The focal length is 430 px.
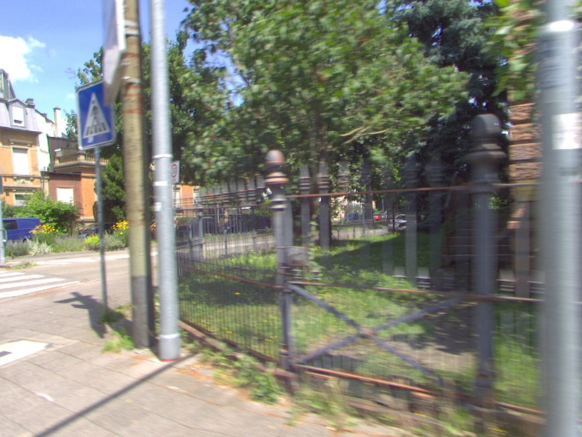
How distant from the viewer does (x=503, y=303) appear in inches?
199

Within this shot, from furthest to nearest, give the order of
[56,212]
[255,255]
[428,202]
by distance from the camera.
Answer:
1. [56,212]
2. [428,202]
3. [255,255]

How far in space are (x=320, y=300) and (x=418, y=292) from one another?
183cm

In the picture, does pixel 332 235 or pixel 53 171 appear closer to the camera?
pixel 332 235

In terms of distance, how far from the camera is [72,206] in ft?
92.5

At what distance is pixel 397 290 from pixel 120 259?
1220 cm

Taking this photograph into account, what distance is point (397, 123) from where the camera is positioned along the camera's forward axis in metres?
6.52

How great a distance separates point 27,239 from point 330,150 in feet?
62.6

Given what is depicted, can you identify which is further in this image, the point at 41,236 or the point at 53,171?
the point at 53,171

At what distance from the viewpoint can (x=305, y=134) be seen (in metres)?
4.86

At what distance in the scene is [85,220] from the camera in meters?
34.1

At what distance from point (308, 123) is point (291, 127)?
0.26 m

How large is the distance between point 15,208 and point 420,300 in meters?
29.8

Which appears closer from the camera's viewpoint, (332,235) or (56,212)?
(332,235)

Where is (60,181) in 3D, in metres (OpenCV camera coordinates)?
(-17.85, -2.79, 32.56)

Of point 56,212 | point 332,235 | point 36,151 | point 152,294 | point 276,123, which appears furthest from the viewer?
point 36,151

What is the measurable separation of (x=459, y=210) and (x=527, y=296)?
5.40 meters

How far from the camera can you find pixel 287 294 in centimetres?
566

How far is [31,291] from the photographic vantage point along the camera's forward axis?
30.2 ft

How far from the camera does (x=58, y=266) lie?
1331cm

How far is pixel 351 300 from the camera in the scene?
18.1ft

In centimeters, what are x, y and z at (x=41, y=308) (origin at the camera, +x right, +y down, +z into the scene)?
(-407, 141, 677)

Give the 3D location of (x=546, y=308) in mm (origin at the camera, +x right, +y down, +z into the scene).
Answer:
(2676, 905, 4677)
